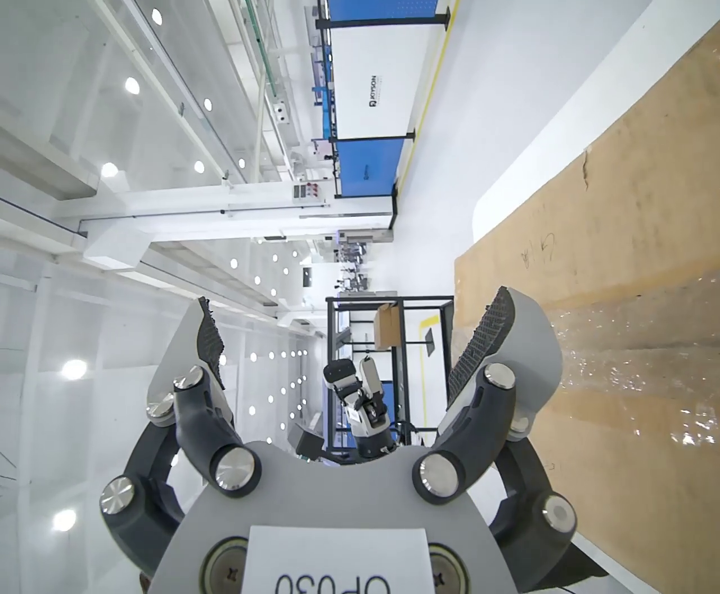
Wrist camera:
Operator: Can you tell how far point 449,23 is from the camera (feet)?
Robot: 7.0 feet.
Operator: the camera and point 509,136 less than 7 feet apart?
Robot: Yes.
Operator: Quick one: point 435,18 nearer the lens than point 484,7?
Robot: No.
